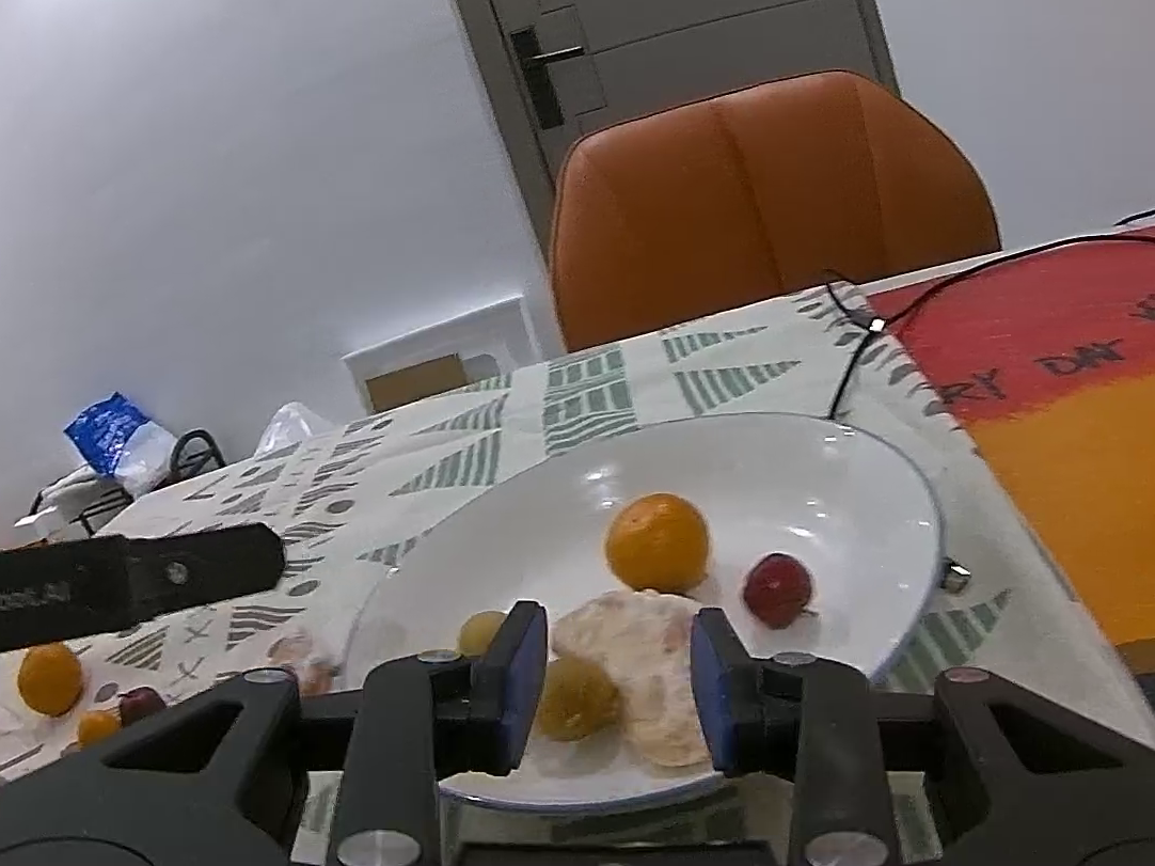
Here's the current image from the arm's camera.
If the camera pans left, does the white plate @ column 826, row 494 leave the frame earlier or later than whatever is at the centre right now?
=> earlier
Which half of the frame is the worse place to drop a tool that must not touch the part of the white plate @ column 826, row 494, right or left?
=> right
